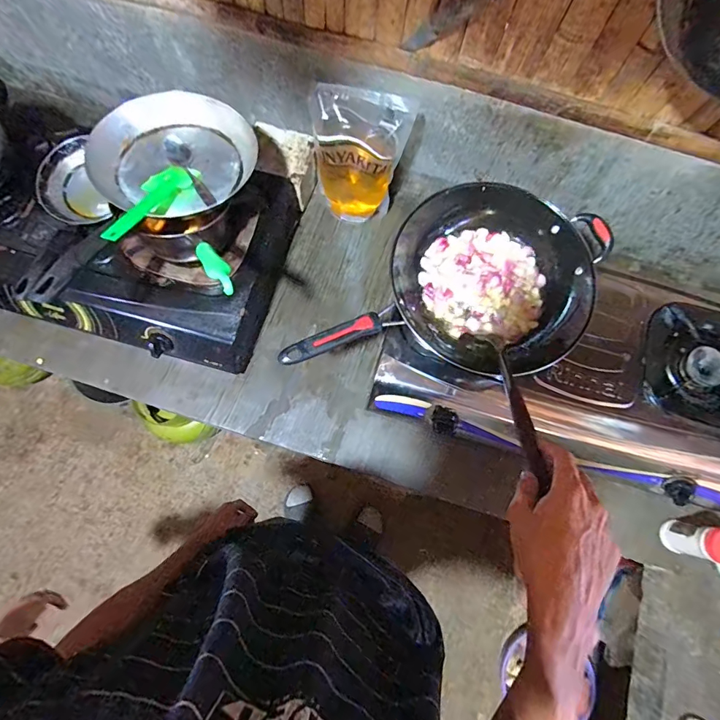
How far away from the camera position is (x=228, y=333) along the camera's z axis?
709 millimetres

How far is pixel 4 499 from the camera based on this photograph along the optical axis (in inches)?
49.33

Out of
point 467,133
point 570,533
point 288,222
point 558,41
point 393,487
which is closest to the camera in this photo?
point 570,533

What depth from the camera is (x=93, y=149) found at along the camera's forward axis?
0.606m

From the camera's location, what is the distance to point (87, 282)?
701 millimetres

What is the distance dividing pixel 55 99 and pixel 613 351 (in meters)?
1.251

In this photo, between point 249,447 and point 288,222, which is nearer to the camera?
point 288,222

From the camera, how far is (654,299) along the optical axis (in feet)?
2.355

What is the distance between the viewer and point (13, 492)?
1267 mm

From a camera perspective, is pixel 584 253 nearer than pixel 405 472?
Yes

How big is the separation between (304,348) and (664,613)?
0.793 metres

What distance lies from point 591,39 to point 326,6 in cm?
35.7

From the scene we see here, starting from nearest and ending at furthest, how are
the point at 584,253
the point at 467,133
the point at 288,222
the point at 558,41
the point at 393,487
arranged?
the point at 558,41 < the point at 584,253 < the point at 467,133 < the point at 288,222 < the point at 393,487

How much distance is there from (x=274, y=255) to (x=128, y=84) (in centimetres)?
44.4

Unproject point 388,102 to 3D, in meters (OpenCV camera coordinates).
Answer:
(0.044, -0.399, 0.638)

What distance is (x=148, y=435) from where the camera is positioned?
1385mm

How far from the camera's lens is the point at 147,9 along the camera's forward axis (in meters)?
0.644

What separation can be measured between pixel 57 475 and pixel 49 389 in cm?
29.1

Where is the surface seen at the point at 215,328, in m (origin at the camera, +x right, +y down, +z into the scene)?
(-0.253, -0.054, 0.718)

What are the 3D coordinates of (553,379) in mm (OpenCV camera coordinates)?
(324, 32, 691)

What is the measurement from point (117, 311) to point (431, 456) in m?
0.627

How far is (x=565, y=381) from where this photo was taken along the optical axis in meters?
0.693
